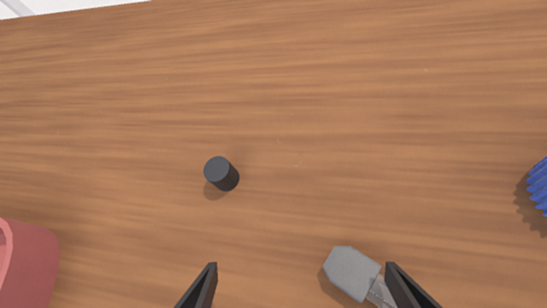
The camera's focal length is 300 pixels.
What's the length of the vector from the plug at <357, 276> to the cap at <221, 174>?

Around 0.083 metres

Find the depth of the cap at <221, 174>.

Around 0.162 metres

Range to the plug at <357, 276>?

Around 0.128 metres

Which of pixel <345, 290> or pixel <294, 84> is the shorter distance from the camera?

Pixel <345, 290>

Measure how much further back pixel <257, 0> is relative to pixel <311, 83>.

Around 0.049 metres

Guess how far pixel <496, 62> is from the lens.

Around 0.167 metres

